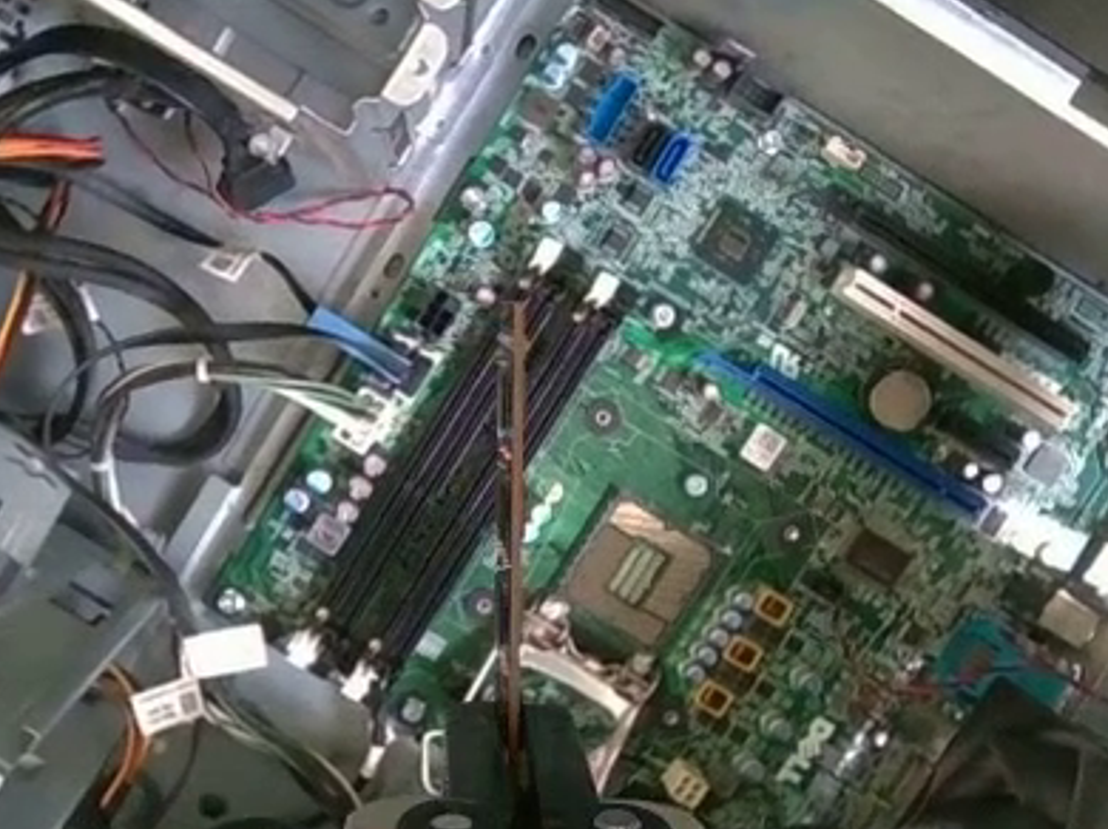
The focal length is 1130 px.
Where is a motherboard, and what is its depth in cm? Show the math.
Pixel: (833, 427)
Endpoints: (401, 286), (1015, 660)
Apparent size = sqrt((1015 - 401)**2 + (660 - 286)**2) = 719 px
Physical size ~ 23.9 cm
Distance = focal length * physical size / apparent size = 1130 * 23.9 / 719 = 37.6 cm
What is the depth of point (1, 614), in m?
0.298
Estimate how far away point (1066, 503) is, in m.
0.377
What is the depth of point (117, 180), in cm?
36.9
